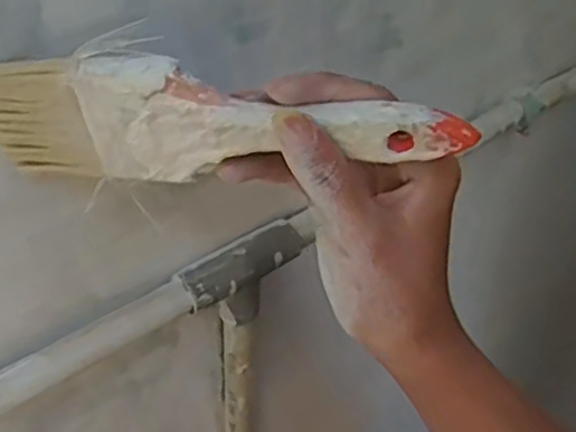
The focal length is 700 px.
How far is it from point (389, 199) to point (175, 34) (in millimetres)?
143

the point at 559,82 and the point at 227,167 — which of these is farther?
the point at 559,82

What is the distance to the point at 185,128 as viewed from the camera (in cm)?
29.8

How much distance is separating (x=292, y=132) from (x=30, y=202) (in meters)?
0.15

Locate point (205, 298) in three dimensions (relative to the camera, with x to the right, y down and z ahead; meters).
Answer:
(-0.051, 0.051, 0.431)

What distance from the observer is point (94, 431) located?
48.3cm

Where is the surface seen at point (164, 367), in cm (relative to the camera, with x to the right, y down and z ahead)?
(-8.7, 10.8, 49.4)

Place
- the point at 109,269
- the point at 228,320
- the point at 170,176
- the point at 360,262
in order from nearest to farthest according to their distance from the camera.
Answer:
the point at 360,262 < the point at 170,176 < the point at 109,269 < the point at 228,320

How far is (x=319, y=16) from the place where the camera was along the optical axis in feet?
1.36

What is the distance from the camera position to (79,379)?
44.5 cm

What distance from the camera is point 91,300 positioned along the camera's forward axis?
1.364 feet

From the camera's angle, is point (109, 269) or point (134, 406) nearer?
point (109, 269)

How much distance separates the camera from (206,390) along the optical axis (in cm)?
54.3

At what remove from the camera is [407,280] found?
0.972 feet

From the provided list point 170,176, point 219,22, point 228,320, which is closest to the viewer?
point 170,176

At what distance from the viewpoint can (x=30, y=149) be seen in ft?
1.06

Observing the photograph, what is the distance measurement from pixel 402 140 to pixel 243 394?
0.31m

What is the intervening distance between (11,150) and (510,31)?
1.300 ft

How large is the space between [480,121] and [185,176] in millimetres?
340

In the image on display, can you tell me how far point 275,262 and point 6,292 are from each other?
16.7 centimetres

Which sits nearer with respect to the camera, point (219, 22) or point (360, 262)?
point (360, 262)

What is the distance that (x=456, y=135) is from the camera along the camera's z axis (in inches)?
11.00

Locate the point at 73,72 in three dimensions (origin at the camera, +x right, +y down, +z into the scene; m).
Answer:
(-0.091, -0.061, 0.293)
